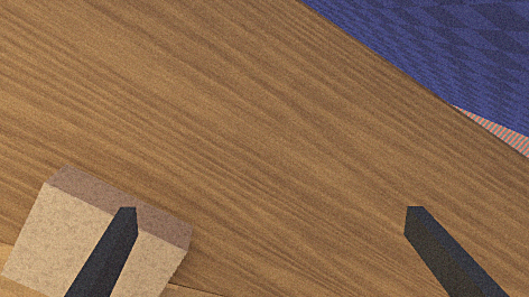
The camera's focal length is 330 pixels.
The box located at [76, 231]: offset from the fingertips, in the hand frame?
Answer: Left 10.5 centimeters, down 5.6 centimeters, forward 7.2 centimeters
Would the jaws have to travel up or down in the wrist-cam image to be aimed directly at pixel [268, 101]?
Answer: Up
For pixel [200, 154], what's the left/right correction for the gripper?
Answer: Left 3.6 centimeters
